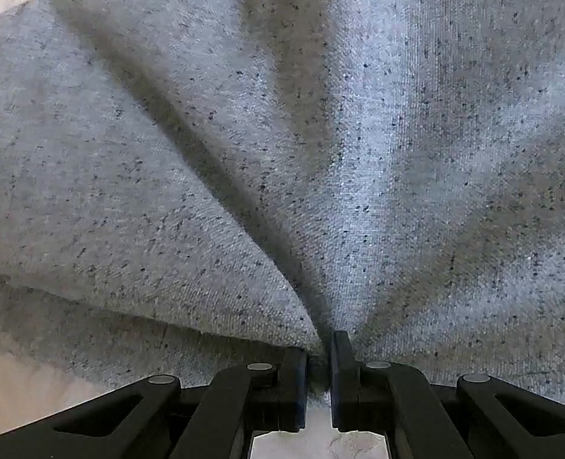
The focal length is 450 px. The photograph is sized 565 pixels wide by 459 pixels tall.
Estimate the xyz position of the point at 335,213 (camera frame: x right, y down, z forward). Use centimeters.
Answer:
(1.7, -0.5, 14.3)

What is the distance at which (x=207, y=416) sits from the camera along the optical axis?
78 millimetres

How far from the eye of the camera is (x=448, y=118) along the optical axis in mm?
149

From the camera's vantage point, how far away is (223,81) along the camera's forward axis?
0.16 m

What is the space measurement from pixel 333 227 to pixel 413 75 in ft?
0.21

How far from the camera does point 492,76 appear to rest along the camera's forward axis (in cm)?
14.8

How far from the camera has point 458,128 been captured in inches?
5.82

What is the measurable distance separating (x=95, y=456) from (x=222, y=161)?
111mm

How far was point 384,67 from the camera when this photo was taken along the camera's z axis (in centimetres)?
15.2

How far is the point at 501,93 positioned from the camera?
14.6cm

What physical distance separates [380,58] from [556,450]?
0.14m

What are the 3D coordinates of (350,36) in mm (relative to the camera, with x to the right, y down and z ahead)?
(24, -70, 151)

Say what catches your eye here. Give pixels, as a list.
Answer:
- grey pants (324, 129)

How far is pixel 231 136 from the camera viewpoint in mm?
155

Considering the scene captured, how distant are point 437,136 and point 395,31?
45mm
